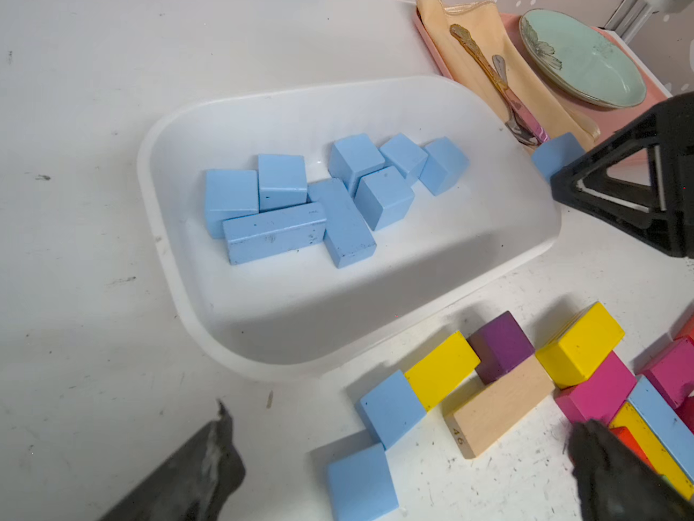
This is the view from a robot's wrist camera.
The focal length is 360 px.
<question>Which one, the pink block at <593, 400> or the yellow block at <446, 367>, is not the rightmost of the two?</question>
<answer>the yellow block</answer>
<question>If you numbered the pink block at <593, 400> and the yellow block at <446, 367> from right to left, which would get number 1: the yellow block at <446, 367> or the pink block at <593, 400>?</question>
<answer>the pink block</answer>
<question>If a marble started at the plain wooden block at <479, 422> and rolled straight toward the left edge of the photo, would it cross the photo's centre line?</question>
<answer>yes</answer>
